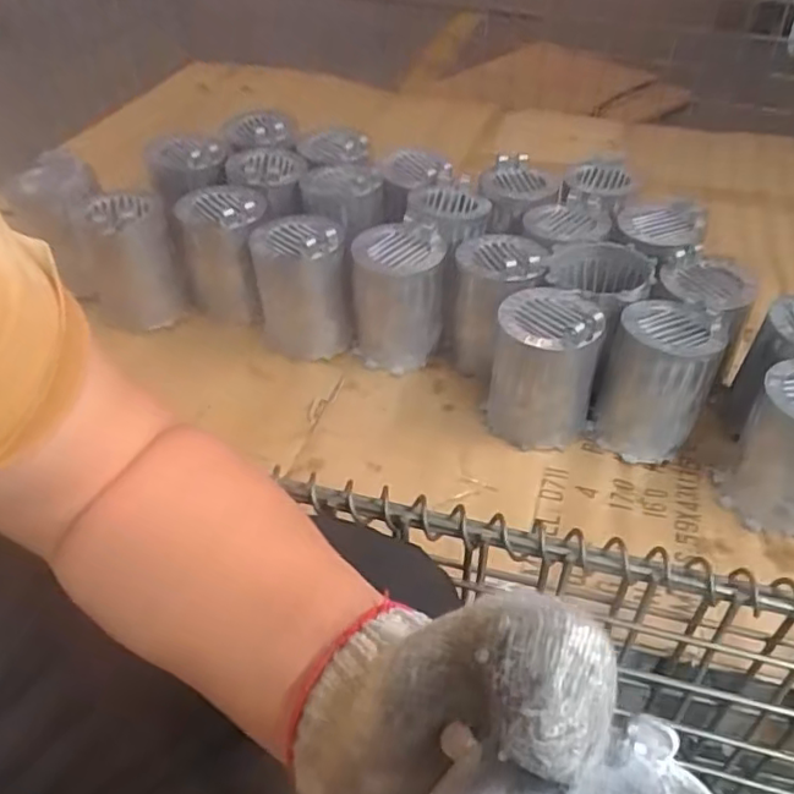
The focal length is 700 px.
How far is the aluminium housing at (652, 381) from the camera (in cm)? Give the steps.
Endpoints: (681, 302), (631, 463)
Real span ≈ 14.8 cm
Span in pixels = √((681 - 631)² + (463 - 302)²) = 169 px
Depth = focal length × real span / span in pixels = 700 × 14.8 / 169 = 61.3 cm
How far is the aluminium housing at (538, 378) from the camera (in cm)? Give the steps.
Endpoints: (545, 286), (545, 449)
Real span ≈ 14.3 cm
Span in pixels = 449 - 286 = 163 px
Depth = focal length × real span / span in pixels = 700 × 14.3 / 163 = 61.4 cm
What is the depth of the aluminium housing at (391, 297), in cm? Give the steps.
Endpoints: (397, 223), (397, 373)
Real span ≈ 14.7 cm
Span in pixels = 373 - 223 = 150 px
Depth = focal length × real span / span in pixels = 700 × 14.7 / 150 = 68.6 cm
